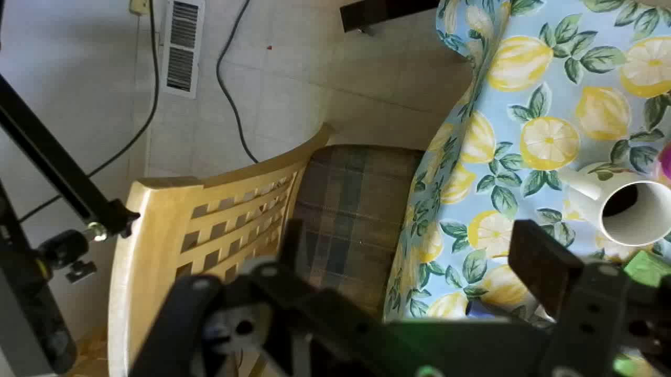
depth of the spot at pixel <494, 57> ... 20.9 inches
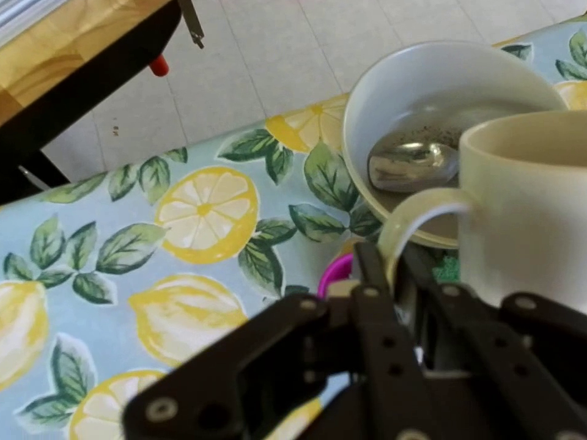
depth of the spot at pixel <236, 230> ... 13.0 inches
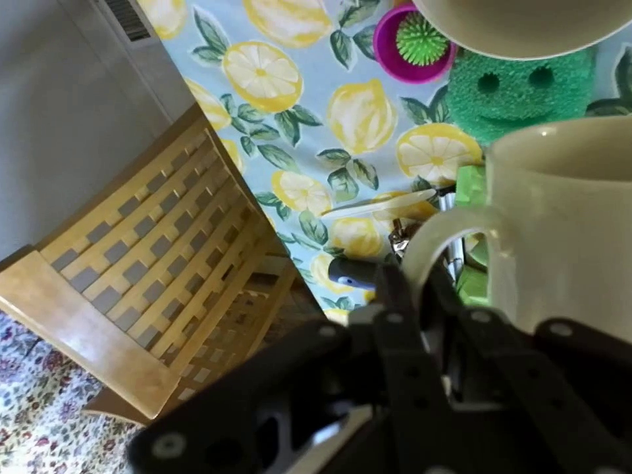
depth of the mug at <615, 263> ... 5.2 inches
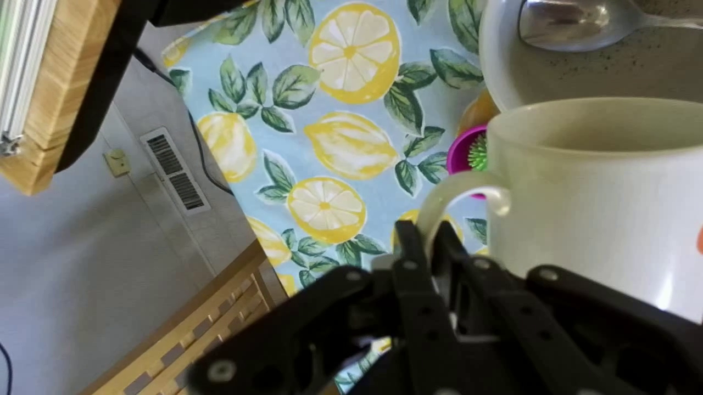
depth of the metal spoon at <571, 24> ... 9.6 inches
